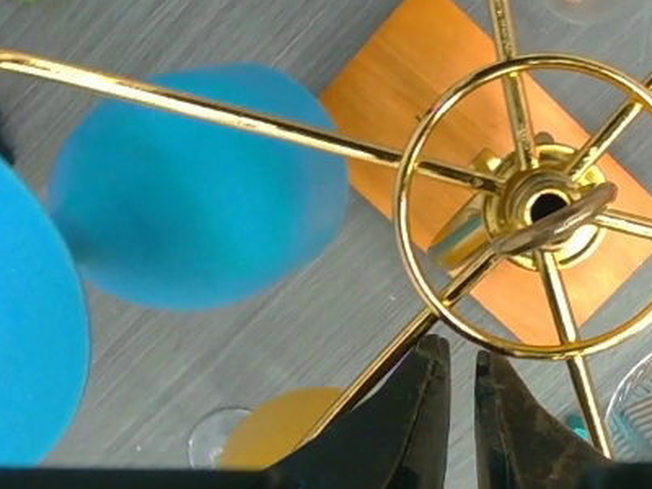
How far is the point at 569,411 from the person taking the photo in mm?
444

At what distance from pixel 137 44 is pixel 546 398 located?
345 millimetres

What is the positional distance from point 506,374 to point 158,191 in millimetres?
128

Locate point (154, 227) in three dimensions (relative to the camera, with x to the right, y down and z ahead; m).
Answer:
(-0.047, -0.005, 0.211)

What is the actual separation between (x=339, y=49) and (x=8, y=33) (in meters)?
0.206

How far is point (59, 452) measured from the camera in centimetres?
52.2

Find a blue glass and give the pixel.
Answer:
[191,188]

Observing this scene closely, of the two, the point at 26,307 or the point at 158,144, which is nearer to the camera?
the point at 26,307

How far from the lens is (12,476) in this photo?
0.037 metres

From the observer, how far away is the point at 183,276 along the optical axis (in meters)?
0.217

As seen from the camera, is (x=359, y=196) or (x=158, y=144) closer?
(x=158, y=144)

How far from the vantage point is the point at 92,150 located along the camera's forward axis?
0.219 m

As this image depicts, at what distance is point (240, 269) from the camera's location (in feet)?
0.737

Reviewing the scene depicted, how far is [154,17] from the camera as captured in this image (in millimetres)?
467

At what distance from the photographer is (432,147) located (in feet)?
1.388

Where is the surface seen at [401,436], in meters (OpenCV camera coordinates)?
(0.010, 0.025, 0.091)

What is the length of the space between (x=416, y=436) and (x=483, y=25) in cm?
37.8

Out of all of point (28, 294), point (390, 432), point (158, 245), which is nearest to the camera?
point (390, 432)
